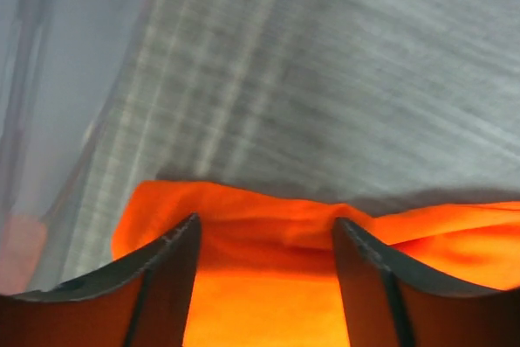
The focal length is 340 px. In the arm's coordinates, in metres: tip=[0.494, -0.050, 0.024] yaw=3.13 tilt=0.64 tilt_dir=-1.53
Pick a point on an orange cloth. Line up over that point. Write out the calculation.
Orange cloth: pixel (265, 329)
Where the gripper would land: (269, 222)
Error right in the image ≈ -0.003 m
Error up in the image ≈ -0.058 m
Image right, in the arm's axes = (cos(yaw), sin(yaw)) = (cos(3.13), sin(3.13)) = (-1.000, 0.012)
Image up, in the arm's axes = (-sin(yaw), cos(yaw)) = (-0.012, -1.000)
Move = error right × image right + error up × image up = -0.003 × (-1.000, 0.012) + (-0.058) × (-0.012, -1.000) = (0.004, 0.058) m
Goal = tip + move = (0.494, -0.050) + (0.004, 0.058) = (0.498, 0.008) m
Distance to move = √(0.004² + 0.058²) = 0.058 m
Lined up already (within 0.02 m)? 0.058 ≥ 0.02, so no
